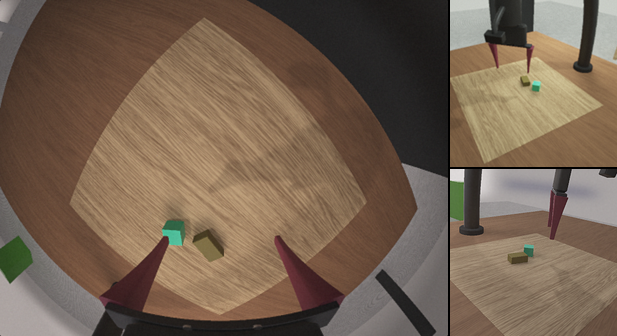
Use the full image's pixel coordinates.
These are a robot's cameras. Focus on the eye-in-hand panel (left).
- The surface at (x=102, y=281) is it farther from camera than the surface at (x=74, y=78)?
- yep
- Between the block at (x=208, y=246) and the surface at (x=241, y=68), which is further from where the shot was taken?
- Of the surface at (x=241, y=68) and the block at (x=208, y=246), the one sitting further away is the block at (x=208, y=246).
- Is the separation between the cube at (x=174, y=232) and the camera under 500 millimeters?
- yep
- I'd like to know the distance between the surface at (x=165, y=164) and the block at (x=208, y=246). Give it in millimeters.
- The estimated distance from the block at (x=208, y=246) to the surface at (x=165, y=164) is 139 millimeters.
- what's the real distance the surface at (x=210, y=84) to the cube at (x=174, y=232)
Give it in millimeters.
- From the surface at (x=210, y=84) to the cube at (x=174, y=232) it is 215 millimeters.
- Kindly provide the distance between the surface at (x=241, y=68) and the surface at (x=102, y=281). Give it in millimeters.
- The segment joining the surface at (x=241, y=68) and the surface at (x=102, y=281) has a length of 568 millimeters.
- is the camera less than 400 millimeters away from the surface at (x=102, y=30)
- yep
